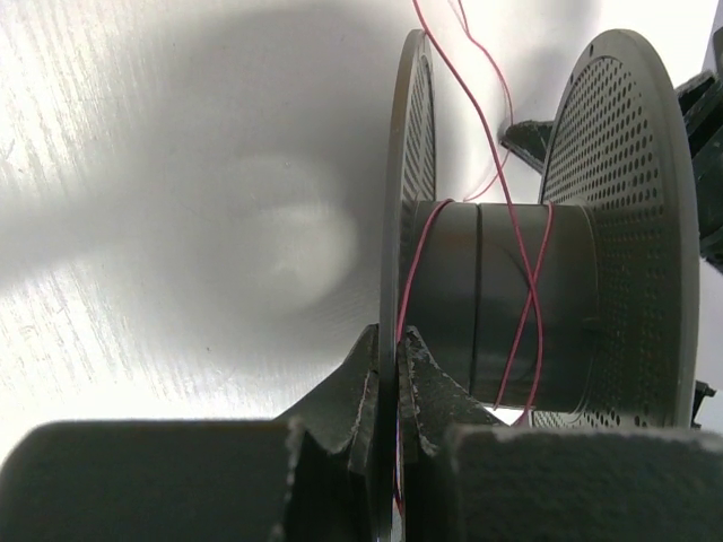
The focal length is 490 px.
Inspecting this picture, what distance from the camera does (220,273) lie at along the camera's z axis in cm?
19.6

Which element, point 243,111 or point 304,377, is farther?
point 304,377

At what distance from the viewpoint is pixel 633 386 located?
0.12m

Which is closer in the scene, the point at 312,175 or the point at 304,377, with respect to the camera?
the point at 312,175

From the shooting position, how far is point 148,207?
0.17 metres

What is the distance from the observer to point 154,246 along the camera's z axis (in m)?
0.17

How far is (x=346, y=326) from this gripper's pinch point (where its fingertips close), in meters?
0.11

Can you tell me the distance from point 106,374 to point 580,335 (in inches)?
6.37

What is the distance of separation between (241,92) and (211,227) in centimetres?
5.1

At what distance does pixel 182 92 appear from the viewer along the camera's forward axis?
0.546ft

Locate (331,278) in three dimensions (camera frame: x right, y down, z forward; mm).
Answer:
(-15, 5, 239)

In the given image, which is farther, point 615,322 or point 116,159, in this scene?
point 116,159

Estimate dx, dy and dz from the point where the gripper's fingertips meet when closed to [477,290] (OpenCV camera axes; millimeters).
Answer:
(30, -16, 13)

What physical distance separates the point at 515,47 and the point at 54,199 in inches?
10.24

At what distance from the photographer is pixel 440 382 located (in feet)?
0.31

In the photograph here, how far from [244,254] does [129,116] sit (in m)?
0.07

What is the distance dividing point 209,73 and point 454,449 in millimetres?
170

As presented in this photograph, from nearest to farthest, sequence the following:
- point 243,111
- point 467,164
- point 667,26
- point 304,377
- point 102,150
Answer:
point 102,150, point 243,111, point 304,377, point 467,164, point 667,26

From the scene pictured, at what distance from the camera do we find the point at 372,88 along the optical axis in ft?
0.73

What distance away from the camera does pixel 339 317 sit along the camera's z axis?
9.87 inches

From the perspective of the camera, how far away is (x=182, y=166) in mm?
174

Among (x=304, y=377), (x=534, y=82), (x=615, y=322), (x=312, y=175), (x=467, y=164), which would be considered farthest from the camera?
(x=534, y=82)

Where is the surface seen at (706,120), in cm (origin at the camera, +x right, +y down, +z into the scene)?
(19.9, -8.8, 26.7)

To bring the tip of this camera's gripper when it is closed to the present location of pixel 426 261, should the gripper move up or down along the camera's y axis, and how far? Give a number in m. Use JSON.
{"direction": "up", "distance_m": 0.026}

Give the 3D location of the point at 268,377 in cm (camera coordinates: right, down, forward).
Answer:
(-4.3, 5.0, 22.8)

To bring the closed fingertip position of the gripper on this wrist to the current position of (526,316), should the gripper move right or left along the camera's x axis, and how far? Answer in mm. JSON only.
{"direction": "right", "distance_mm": 46}

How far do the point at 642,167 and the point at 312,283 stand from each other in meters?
0.15
